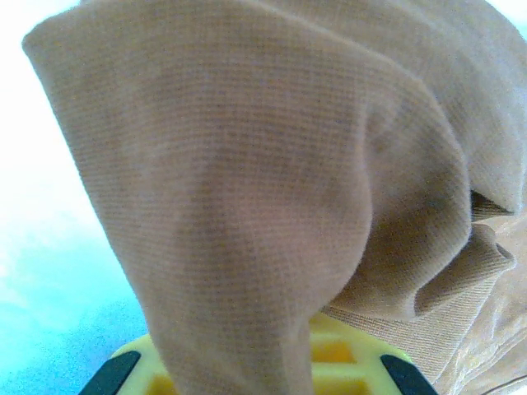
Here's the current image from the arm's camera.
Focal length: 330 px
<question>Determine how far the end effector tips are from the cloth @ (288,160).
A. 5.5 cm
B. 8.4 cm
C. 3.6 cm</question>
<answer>A. 5.5 cm</answer>
